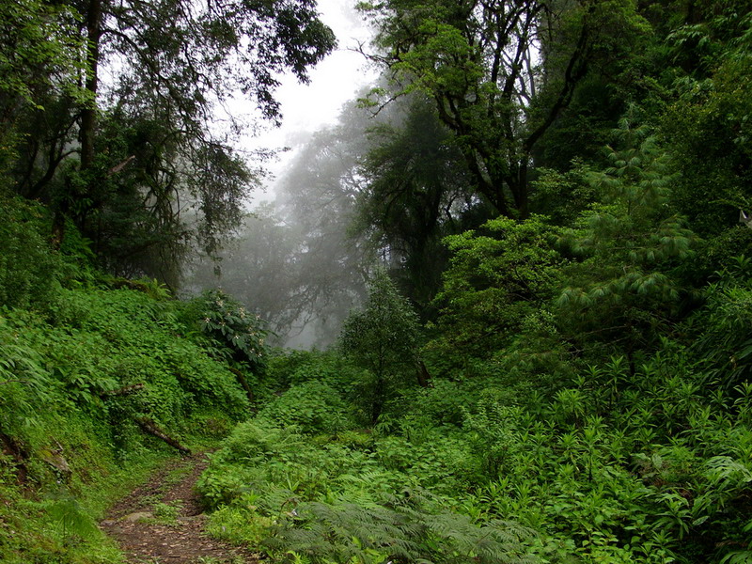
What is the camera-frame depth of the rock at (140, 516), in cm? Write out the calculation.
Edge pixels: (122, 518), (153, 515)
Actual span across the line of sight: about 28.4 cm
Apparent span = sqrt((153 - 122)^2 + (518 - 515)^2) = 31 px
Focal length: about 470 px
Depth = focal length * actual span / apparent span = 470 * 28.4 / 31 = 430.6 cm
